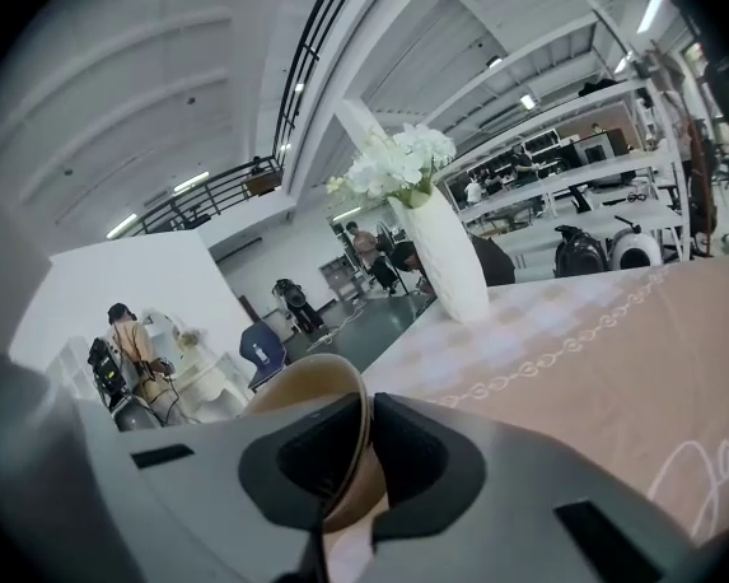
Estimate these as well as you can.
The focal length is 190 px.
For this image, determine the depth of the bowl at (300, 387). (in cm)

13.1 cm

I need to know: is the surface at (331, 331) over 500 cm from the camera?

nope

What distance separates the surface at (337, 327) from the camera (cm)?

320.5 cm

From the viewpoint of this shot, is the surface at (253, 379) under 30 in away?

nope

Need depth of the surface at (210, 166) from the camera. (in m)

4.687 m

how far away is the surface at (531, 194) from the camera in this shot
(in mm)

1012 mm

